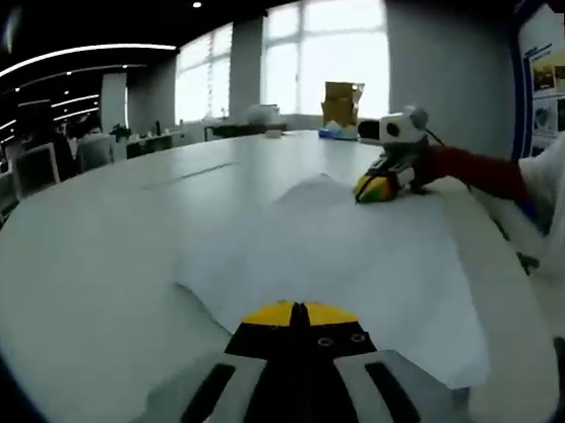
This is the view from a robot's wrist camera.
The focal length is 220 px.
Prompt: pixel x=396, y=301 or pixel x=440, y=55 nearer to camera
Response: Pixel x=396, y=301.

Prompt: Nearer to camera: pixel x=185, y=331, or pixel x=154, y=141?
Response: Pixel x=185, y=331.

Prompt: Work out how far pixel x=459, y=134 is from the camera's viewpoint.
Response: 162.0 cm.

